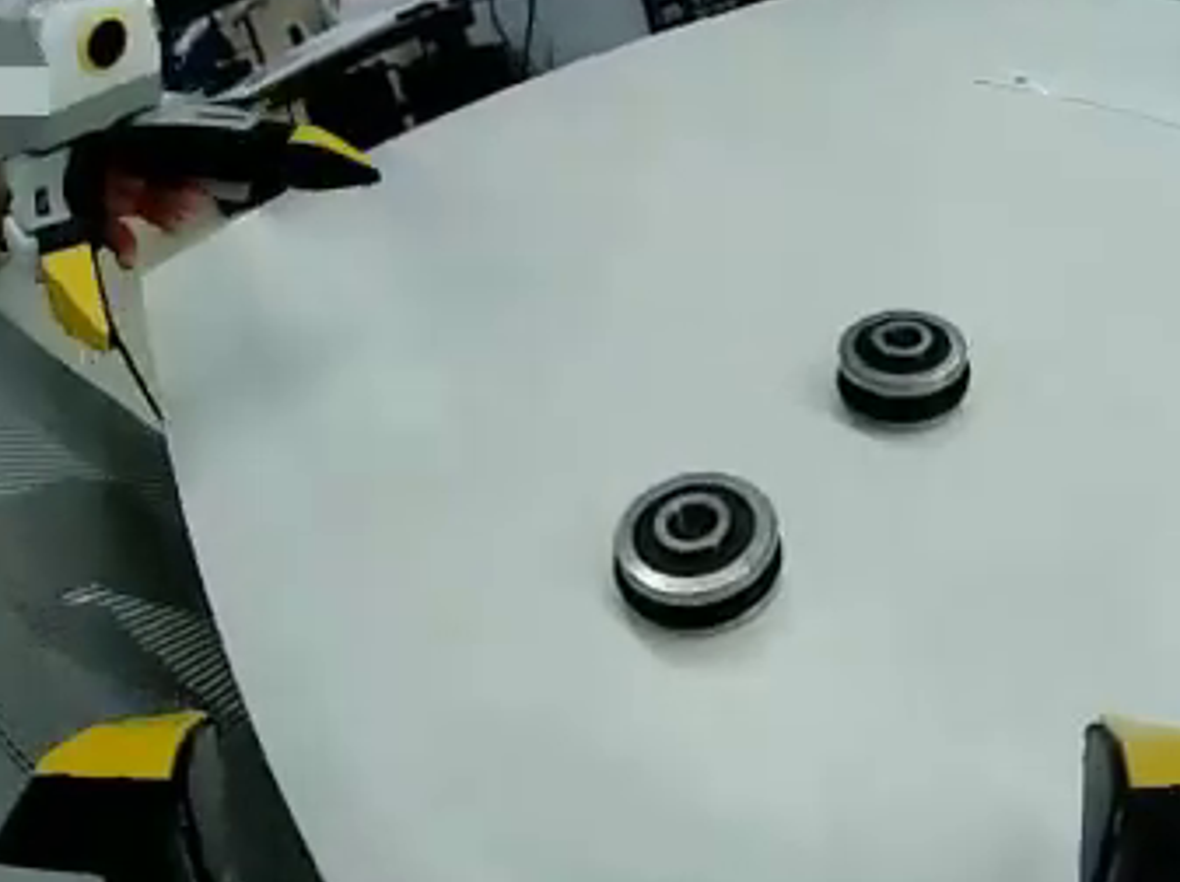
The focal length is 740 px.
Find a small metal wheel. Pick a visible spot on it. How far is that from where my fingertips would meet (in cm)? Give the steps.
Where the fingertips would meet: at (650, 722), depth ≈ 12.5 cm
Small metal wheel: at (702, 537), depth ≈ 18.4 cm
Forward = object depth - fingertip depth = 18.4 - 12.5 = 5.9 cm
Right of the fingertips ≈ 1.5 cm
Down from the fingertips ≈ -2.3 cm
Total distance = sqrt(forward^2 + right^2 + down^2) = sqrt(5.9^2 + 1.5^2 + (-2.3)^2) = 6.5 cm
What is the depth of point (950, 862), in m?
0.12
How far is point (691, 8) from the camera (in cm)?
215.4
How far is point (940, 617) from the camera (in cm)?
16.7
